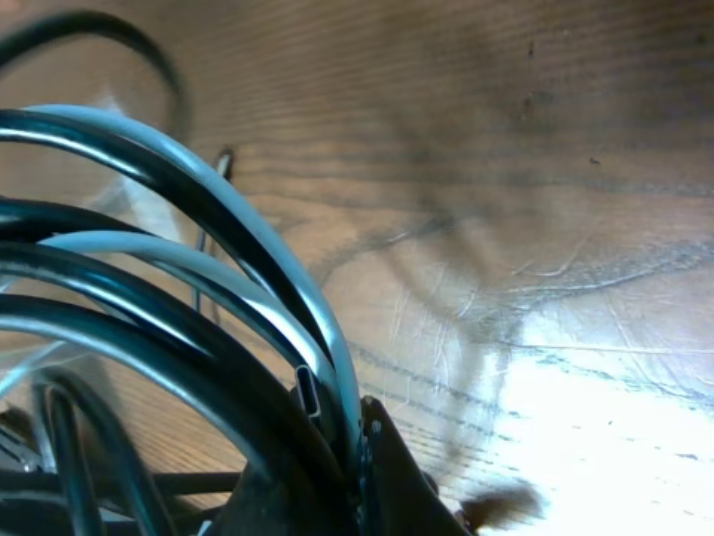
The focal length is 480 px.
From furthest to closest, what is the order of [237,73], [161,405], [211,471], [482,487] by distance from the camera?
[161,405] > [211,471] > [237,73] > [482,487]

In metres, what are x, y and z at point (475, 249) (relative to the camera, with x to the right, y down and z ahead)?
(0.046, -0.007, 0.195)

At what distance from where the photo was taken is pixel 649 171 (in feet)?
0.525

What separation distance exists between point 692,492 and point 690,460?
0.035 ft

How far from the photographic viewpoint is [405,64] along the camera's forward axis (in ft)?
0.652

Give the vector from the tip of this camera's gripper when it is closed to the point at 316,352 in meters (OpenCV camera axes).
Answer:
(0.000, -0.018, 0.000)

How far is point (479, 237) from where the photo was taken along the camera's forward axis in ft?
0.633

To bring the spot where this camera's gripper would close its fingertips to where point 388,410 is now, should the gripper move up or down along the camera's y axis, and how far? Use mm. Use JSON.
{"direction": "down", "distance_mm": 32}

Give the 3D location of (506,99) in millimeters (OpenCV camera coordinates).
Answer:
(54, -61, 180)

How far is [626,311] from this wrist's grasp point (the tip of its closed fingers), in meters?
0.126

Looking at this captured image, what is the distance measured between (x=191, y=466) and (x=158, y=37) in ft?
0.924

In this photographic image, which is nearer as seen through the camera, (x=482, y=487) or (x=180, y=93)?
(x=482, y=487)

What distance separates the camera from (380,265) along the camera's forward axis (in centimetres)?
22.0

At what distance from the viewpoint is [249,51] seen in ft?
0.798

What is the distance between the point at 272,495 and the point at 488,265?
0.490ft

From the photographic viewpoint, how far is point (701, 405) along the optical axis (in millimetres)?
162

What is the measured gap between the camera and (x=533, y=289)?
0.185 meters

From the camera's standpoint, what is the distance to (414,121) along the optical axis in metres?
0.200

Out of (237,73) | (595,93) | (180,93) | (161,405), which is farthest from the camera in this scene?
(161,405)

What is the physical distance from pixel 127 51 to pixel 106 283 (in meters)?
0.289

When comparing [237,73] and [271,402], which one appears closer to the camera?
[271,402]

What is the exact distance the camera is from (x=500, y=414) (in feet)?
0.654

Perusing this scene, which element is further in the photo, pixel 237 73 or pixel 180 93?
pixel 180 93

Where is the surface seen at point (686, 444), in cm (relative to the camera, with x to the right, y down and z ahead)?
(10.7, 5.8, 16.6)

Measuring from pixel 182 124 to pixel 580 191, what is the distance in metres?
0.220

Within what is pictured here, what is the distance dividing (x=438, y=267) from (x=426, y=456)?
8.7 cm

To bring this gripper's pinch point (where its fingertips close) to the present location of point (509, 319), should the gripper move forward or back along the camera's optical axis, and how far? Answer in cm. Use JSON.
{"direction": "forward", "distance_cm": 9.7}
